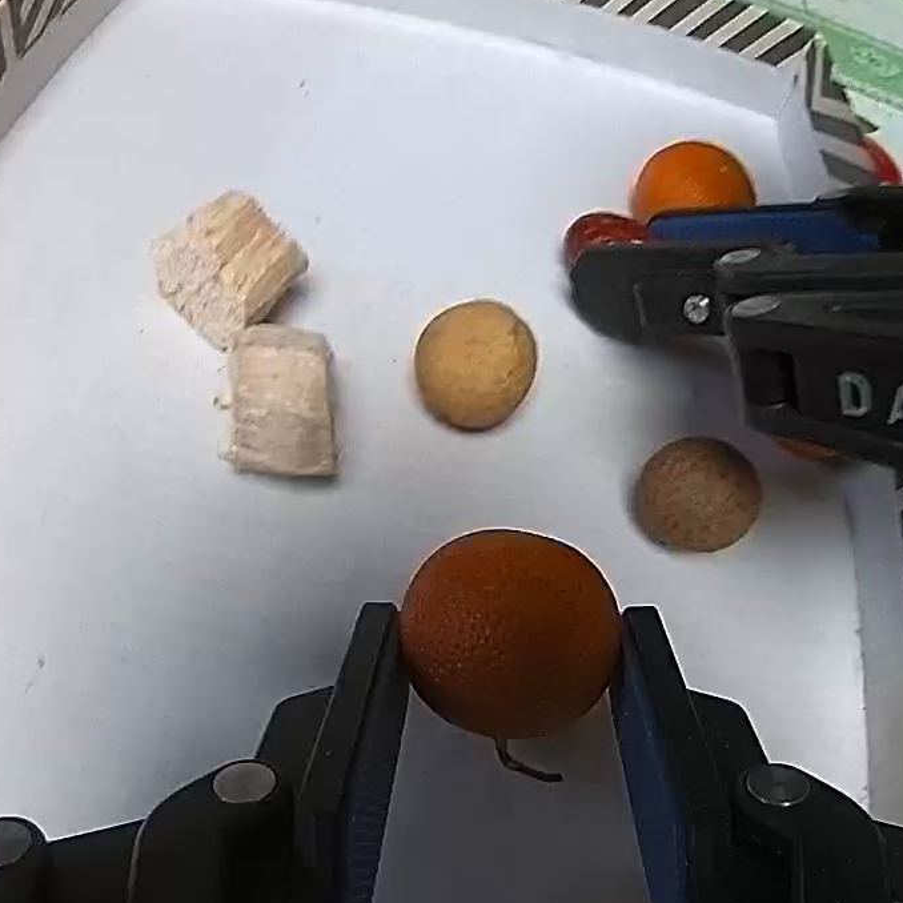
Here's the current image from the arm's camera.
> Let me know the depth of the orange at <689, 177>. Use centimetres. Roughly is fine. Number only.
19
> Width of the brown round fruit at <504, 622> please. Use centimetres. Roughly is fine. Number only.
3
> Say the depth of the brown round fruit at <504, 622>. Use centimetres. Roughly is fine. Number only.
10
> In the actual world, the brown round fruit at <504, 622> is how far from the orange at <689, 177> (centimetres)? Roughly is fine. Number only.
13
